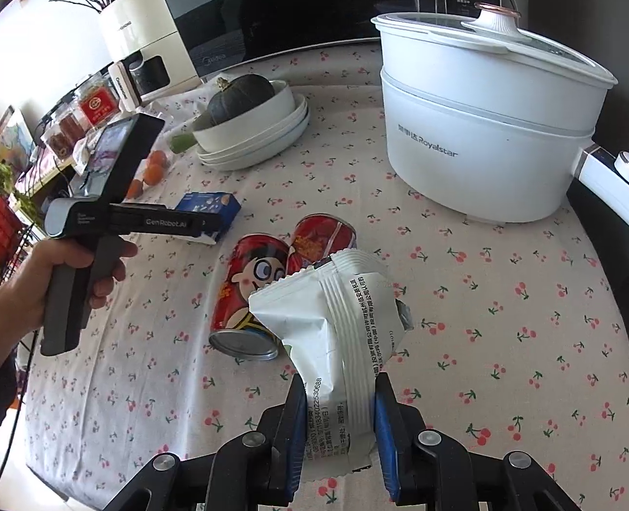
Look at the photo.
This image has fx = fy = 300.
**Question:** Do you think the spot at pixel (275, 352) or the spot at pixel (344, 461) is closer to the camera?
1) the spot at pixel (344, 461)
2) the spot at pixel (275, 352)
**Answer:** 1)

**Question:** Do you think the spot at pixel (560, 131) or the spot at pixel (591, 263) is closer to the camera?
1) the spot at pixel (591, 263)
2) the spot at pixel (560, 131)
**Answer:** 2)

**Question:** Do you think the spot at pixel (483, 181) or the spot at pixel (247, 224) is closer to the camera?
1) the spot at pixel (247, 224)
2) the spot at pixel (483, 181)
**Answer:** 2)

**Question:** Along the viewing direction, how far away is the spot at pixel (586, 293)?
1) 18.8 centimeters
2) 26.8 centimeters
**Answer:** 1)

